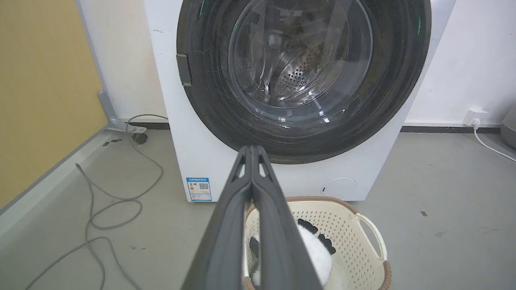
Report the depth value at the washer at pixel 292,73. Roughly 48.9cm
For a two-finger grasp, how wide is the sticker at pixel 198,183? Roughly 6.9cm
